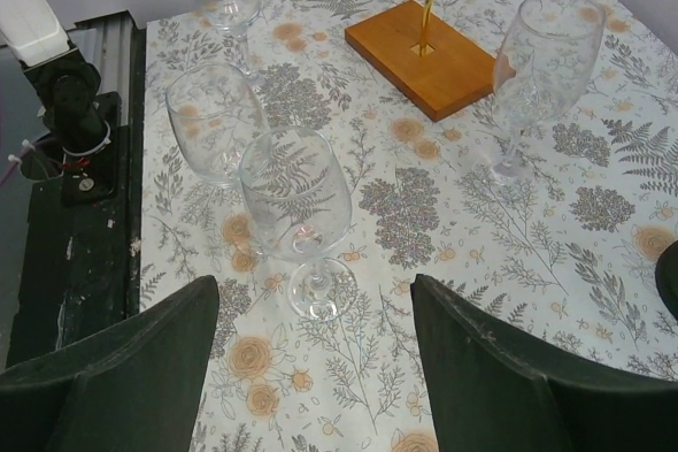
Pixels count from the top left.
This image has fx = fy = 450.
9.2 cm forward along the gripper axis — would that still leave it short of the patterned cloth @ (314, 410)? Reply YES or NO.
NO

lateral delta fingertips to the patterned cloth @ (314, 410)
0.3 cm left

